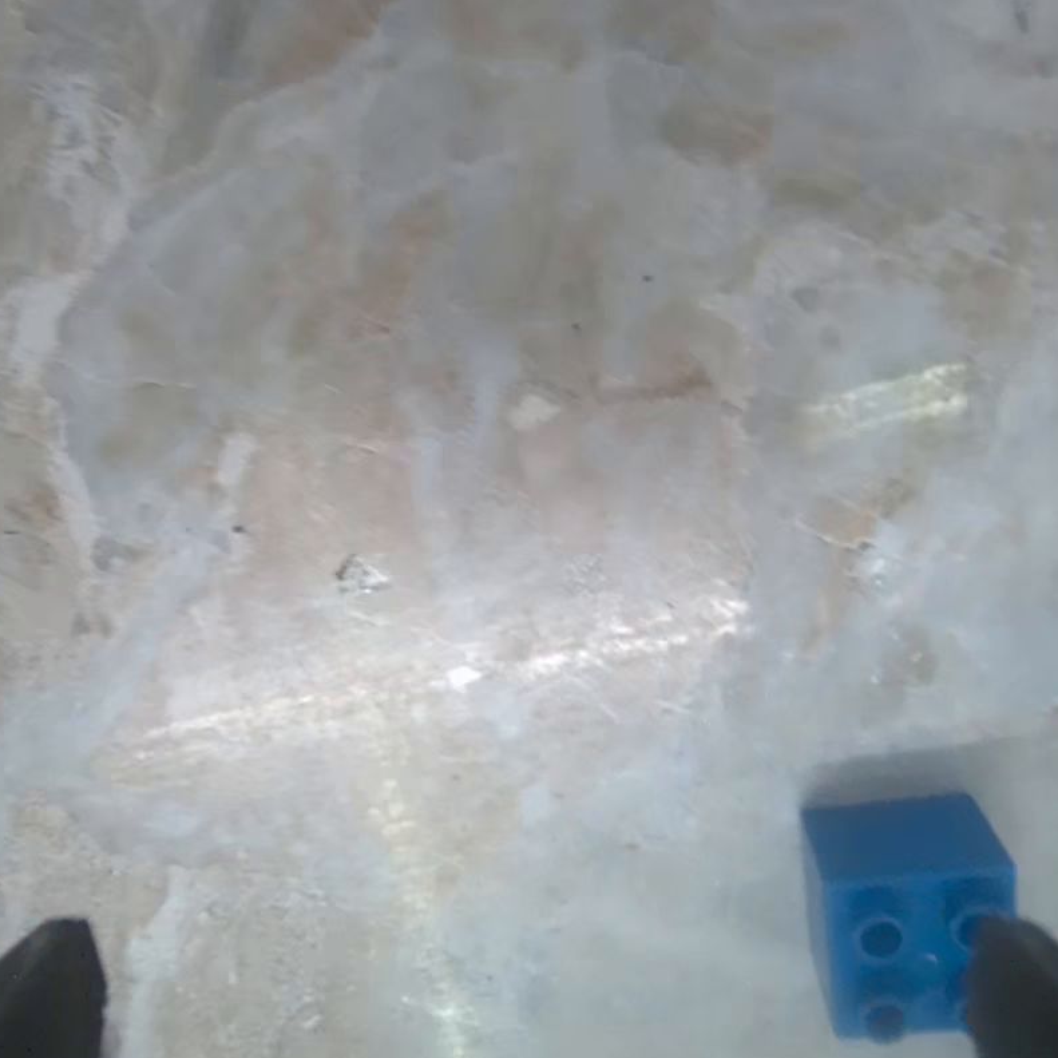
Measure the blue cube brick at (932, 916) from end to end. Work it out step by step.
Real span: about 3.3 cm
Edge pixels: (810, 929), (1012, 908)
Span in pixels = sqrt((1012 - 810)^2 + (929 - 908)^2) = 203 px
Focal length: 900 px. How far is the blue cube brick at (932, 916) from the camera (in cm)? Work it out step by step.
Depth = focal length * real span / span in pixels = 900 * 3.3 / 203 = 14.6 cm
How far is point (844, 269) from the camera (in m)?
0.145
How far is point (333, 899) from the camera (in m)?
0.183
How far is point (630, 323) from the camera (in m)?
0.149
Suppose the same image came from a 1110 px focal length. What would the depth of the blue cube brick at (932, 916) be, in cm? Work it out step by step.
Depth = focal length * real span / span in pixels = 1110 * 3.3 / 203 = 18.0 cm
